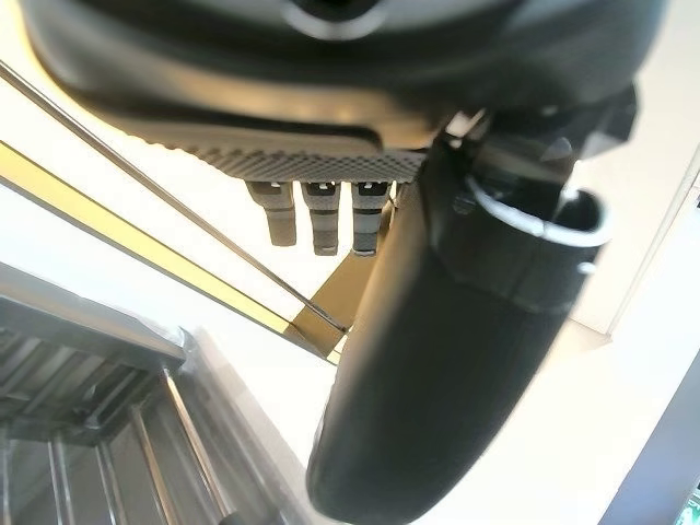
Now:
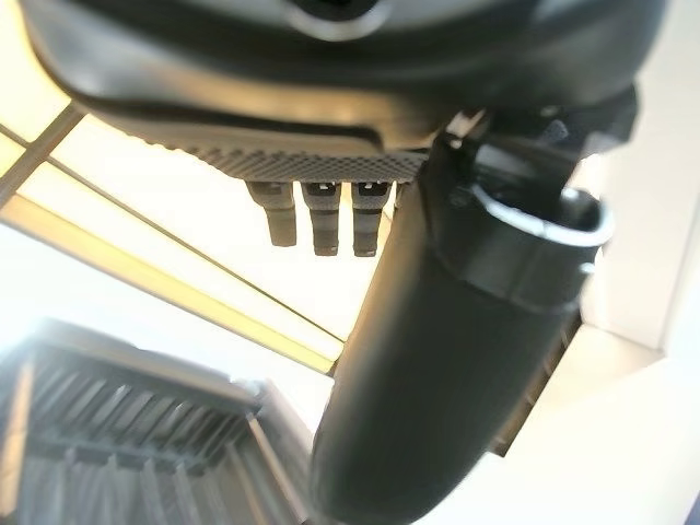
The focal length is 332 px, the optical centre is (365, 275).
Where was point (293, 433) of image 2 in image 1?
[225, 394]
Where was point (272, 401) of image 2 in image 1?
[202, 355]
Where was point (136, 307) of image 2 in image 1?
[2, 207]
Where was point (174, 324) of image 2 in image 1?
[65, 241]
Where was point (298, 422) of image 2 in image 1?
[233, 381]
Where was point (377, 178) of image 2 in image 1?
on the gripper
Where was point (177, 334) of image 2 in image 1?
[67, 254]
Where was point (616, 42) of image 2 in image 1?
on the gripper
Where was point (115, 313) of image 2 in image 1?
out of view
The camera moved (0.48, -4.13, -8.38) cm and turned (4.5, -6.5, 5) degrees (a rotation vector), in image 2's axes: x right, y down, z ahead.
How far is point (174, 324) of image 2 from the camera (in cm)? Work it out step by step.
In image 1: (65, 241)
Lens distortion: small
Without the rotation = (65, 241) rotated by (-4.5, 6.5, -5) degrees = (127, 291)
Disparity in x = 127 - 174 = -47 px
Pixels from centre = 127 - 365 = -238 px
Depth = (focal length * move right - pixels from centre * move ahead) / disparity = (332 * 0.48 - (-238) * (-8.38)) / (-47) = (159.36 - 1994.44) / (-47) = -1835.08 / (-47) = 39.0 cm
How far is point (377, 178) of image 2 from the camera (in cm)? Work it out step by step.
In image 1: it moves with the camera, so can't triangulate
Depth by eye: about 7.5 cm
